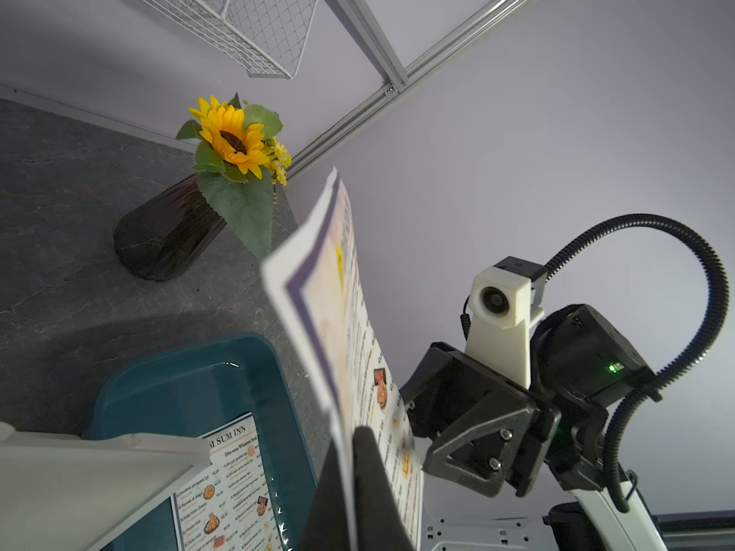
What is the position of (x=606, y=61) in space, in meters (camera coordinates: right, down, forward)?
(0.471, -0.399, 0.645)

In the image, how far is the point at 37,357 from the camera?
290 mm

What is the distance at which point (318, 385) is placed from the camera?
0.221 feet

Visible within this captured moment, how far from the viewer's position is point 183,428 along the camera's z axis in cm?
38.3

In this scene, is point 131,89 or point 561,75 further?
point 561,75

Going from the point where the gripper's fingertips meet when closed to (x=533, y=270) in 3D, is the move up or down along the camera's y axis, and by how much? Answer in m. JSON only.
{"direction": "up", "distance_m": 0.053}

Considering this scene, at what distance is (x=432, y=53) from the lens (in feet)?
2.368

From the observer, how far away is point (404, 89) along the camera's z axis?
2.475 ft

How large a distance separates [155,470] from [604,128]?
0.859m

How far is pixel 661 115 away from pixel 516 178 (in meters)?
0.257

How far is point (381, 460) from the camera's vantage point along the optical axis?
0.079 metres

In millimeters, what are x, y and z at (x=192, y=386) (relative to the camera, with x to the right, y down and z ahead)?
(-242, 143, 412)

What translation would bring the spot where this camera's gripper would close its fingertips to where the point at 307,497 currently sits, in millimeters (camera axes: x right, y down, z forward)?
(-83, 257, 360)

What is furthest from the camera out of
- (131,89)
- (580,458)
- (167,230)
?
(131,89)

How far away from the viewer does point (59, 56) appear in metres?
0.364

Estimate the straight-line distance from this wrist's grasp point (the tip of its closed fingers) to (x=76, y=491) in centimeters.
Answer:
19.4

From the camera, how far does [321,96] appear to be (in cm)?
68.6

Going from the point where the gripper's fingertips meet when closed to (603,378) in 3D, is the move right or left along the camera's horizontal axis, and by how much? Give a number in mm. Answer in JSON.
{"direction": "right", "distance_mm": 175}

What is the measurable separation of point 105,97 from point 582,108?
2.837ft

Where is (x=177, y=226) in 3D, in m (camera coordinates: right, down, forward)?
(-0.241, -0.058, 0.375)

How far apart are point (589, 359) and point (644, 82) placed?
673mm

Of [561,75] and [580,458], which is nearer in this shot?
[580,458]

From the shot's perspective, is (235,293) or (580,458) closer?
(580,458)

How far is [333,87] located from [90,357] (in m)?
0.637

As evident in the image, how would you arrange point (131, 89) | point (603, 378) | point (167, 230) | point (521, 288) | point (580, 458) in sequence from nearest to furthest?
point (521, 288) < point (603, 378) < point (580, 458) < point (167, 230) < point (131, 89)

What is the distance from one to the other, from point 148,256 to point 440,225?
23.76 inches

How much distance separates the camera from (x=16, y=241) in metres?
0.307
